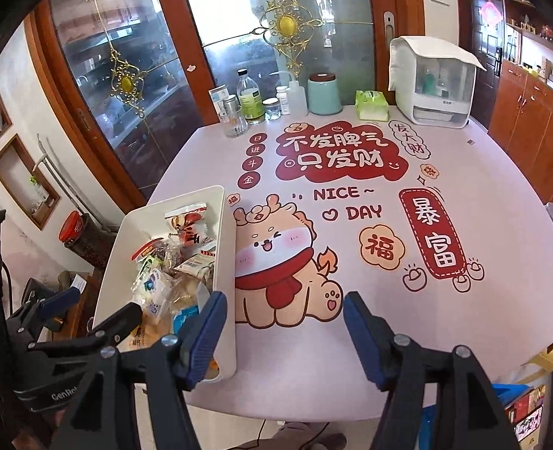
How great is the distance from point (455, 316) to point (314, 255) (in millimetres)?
259

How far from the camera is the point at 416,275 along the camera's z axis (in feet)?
0.995

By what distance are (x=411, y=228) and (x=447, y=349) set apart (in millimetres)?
223

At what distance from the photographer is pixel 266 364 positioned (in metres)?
0.272

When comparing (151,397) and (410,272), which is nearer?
(151,397)

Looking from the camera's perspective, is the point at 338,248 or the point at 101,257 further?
the point at 101,257

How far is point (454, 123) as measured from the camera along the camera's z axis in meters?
0.536

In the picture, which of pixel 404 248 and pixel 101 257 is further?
pixel 101 257

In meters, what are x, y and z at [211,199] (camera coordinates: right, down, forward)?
(-0.122, -0.048, 0.412)

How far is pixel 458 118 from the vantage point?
51.4 centimetres

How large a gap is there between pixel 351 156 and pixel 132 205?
130.4 centimetres

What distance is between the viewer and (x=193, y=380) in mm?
66

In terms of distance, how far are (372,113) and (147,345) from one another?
2.636 feet

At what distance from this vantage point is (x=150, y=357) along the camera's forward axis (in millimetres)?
66

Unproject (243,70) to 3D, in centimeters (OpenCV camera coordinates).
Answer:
(-11.2, -50.0, 60.0)

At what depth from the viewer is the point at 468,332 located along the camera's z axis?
0.220 m

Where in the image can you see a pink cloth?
[487,188]

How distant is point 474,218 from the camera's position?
13.14 inches
